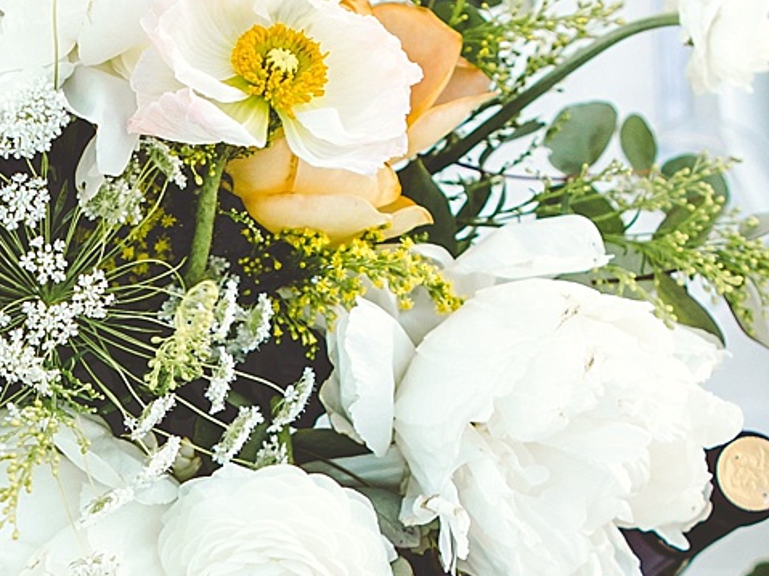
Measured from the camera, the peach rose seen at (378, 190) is 62 cm away.
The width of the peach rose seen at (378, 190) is 9 cm.
